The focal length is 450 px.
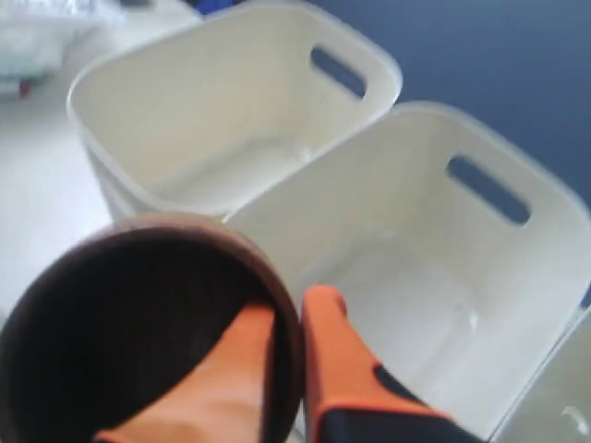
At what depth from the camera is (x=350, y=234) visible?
1.410 ft

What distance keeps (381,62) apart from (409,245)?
0.568 feet

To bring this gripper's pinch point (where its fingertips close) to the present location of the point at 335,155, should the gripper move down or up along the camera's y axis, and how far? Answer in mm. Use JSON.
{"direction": "up", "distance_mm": 66}

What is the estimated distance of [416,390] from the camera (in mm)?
358

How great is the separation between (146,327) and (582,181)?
1.803ft

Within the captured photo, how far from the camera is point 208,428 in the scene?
0.06 m

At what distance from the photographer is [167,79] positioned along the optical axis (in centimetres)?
43.0

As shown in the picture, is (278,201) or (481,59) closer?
(278,201)

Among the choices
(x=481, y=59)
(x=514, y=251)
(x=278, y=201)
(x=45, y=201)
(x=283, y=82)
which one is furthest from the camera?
(x=481, y=59)

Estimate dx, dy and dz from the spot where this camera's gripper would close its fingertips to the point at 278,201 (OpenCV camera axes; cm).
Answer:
(-1.0, -3.2, 18.6)

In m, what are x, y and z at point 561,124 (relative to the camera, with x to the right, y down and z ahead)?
(0.306, -0.089, 0.525)

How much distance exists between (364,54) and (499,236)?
0.20 m

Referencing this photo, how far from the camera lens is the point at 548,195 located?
327 mm

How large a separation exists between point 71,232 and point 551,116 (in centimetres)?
53.2

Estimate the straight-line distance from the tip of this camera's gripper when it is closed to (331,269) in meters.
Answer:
0.30

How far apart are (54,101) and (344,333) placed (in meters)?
0.55

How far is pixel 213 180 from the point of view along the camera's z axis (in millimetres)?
488

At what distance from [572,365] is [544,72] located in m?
0.33

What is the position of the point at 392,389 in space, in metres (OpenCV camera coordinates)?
(0.016, 0.031, 0.074)

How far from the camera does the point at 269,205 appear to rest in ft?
0.99

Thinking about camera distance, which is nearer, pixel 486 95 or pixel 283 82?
pixel 283 82

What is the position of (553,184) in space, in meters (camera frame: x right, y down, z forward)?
(0.182, -0.013, 0.323)

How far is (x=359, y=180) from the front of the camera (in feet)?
1.24

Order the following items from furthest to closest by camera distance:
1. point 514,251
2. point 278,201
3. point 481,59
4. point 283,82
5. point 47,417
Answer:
1. point 481,59
2. point 283,82
3. point 514,251
4. point 278,201
5. point 47,417

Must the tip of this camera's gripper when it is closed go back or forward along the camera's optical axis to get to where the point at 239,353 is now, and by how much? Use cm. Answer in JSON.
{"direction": "back", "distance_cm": 3.6}

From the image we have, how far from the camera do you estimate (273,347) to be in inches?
3.43
